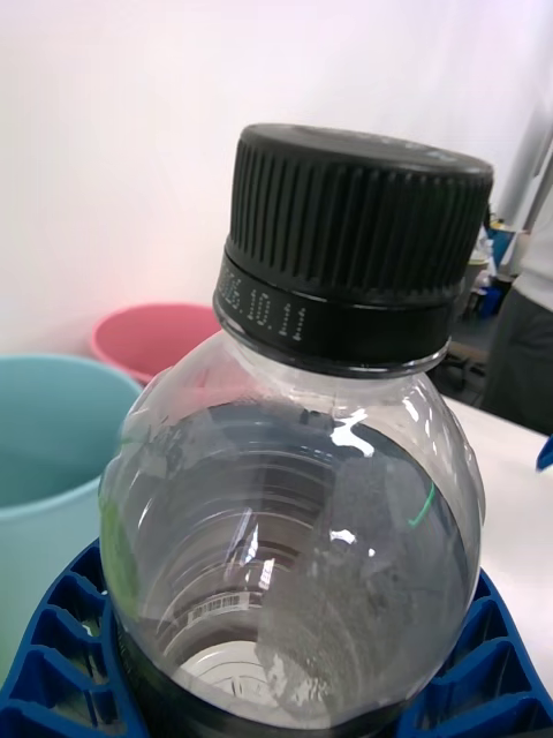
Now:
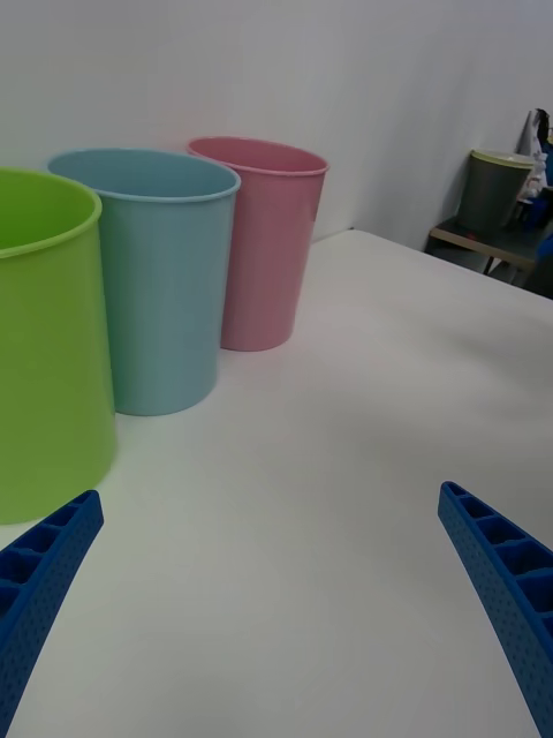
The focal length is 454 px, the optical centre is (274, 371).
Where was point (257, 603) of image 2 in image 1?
out of view
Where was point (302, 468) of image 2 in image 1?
out of view
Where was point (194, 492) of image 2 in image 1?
out of view
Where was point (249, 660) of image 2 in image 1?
out of view
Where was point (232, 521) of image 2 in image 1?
out of view
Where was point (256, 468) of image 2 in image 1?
out of view
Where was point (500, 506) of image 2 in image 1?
out of view
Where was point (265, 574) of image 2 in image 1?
out of view
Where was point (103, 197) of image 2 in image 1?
out of view
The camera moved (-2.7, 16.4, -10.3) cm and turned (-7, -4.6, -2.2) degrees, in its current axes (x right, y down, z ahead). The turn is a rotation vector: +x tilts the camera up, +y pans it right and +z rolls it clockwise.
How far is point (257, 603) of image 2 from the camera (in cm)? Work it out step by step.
Match in image 1: out of view, so can't triangulate
Depth by eye ≈ 32.5 cm
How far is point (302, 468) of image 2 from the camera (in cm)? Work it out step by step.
Match in image 1: out of view, so can't triangulate
Depth by eye ≈ 43.6 cm
